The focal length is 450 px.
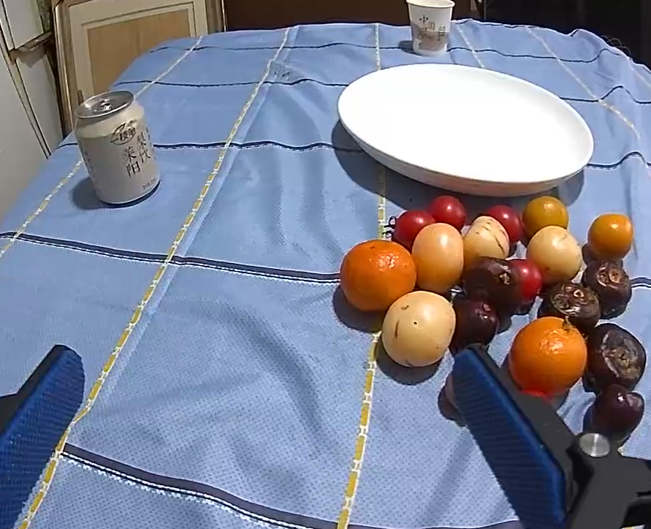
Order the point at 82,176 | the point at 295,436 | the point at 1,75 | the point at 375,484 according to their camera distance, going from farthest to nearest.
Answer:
the point at 1,75
the point at 82,176
the point at 295,436
the point at 375,484

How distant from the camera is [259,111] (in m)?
0.489

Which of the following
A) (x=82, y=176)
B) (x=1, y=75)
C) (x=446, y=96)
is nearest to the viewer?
(x=82, y=176)

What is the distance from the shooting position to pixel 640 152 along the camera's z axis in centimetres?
39.8

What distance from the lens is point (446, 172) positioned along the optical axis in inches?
12.75

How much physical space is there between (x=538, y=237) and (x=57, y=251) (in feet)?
1.218

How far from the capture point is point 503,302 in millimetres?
255

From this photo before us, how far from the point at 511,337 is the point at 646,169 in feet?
0.986

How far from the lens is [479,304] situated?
0.254 meters

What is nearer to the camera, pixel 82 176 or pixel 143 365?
pixel 143 365

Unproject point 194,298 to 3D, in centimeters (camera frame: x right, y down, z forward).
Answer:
(-8.8, 2.4, 29.5)

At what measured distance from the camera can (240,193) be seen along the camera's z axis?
37.9cm

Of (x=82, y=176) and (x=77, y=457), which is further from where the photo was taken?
(x=82, y=176)

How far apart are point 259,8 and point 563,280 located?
54.16 inches

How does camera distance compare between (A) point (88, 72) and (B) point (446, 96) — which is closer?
(B) point (446, 96)

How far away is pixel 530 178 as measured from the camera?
315 millimetres

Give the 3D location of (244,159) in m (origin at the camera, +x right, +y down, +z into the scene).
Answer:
(-0.077, -0.100, 0.417)

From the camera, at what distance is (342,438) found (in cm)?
22.3

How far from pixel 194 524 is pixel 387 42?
69.9cm

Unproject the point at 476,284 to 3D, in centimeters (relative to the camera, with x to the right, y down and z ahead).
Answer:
(9.2, 1.3, 26.5)

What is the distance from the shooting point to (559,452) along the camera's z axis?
2.87 inches

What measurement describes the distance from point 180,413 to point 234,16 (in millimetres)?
1421

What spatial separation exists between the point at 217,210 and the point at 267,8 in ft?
4.022
